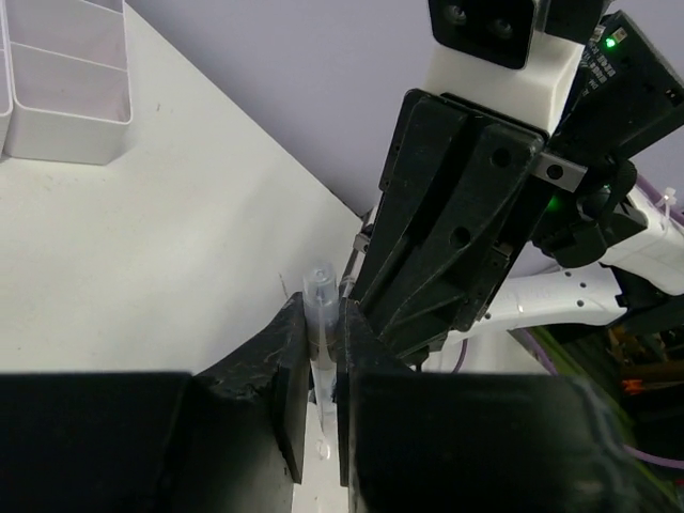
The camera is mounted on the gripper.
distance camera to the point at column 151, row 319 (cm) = 40.0
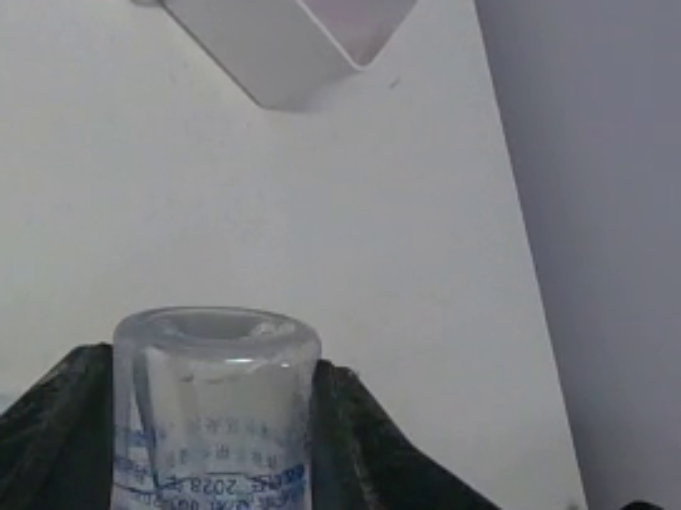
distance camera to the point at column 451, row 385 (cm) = 62.4
